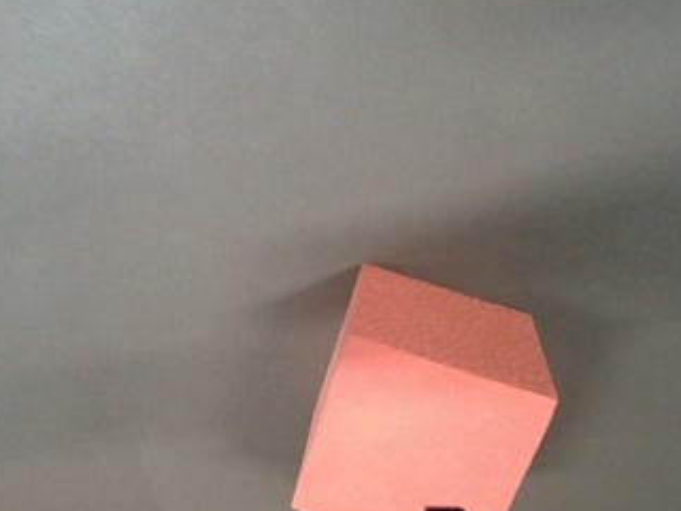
the surface at (339, 141) distance from lens ... 27.7 cm.
the surface at (111, 341) distance to camera ... 30.5 cm.
lens-to-surface at (98, 60) distance ... 27.2 cm.
